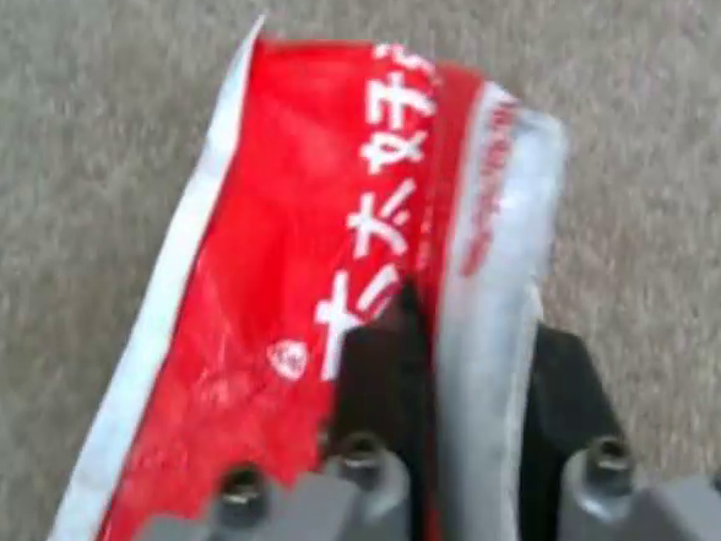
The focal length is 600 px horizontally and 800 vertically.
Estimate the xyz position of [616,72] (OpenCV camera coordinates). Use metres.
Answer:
(0.100, -0.058, 0.229)

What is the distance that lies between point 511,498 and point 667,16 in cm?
21.2

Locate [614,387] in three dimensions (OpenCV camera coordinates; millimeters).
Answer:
(75, 26, 168)

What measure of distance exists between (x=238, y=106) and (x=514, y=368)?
0.360 ft

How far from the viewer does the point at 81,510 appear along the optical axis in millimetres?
139

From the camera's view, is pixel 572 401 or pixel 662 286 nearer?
pixel 572 401

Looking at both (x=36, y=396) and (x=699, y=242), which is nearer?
(x=36, y=396)

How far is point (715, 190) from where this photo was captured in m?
0.20

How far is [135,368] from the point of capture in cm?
15.3

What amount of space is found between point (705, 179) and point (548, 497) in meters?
0.16

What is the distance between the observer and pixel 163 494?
0.14 m

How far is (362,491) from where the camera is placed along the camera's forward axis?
0.09 meters

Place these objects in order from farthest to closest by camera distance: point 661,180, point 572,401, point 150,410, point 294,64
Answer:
point 661,180, point 294,64, point 150,410, point 572,401

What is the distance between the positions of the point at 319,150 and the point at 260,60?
32 millimetres

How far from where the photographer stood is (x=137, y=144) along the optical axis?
0.19 meters

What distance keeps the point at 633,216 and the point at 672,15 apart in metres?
0.09

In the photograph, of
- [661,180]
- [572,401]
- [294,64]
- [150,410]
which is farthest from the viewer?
[661,180]

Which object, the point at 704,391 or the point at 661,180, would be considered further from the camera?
the point at 661,180

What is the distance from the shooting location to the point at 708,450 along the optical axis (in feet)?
0.53

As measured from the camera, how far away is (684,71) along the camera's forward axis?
0.761ft

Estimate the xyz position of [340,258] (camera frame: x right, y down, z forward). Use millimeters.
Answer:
(-5, -2, 156)

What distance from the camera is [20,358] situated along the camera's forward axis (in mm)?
162

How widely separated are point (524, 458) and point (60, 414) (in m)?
0.12
